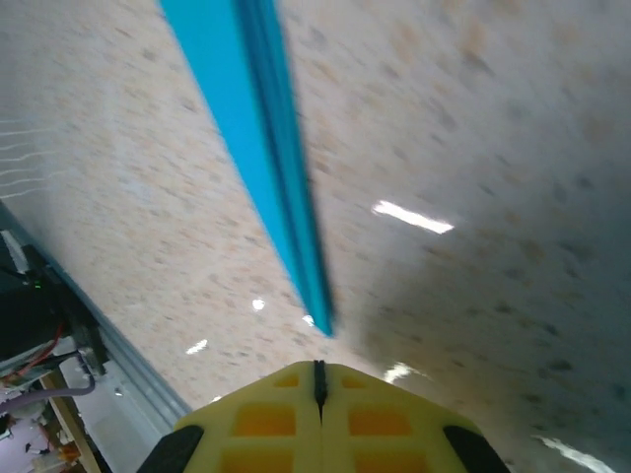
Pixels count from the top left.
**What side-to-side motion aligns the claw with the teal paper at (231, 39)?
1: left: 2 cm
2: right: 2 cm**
1: left: 2 cm

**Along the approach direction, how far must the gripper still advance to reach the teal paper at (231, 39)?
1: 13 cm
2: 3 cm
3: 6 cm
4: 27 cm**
2: 3 cm

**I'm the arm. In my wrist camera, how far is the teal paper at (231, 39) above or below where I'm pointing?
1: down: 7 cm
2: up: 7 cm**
2: up: 7 cm

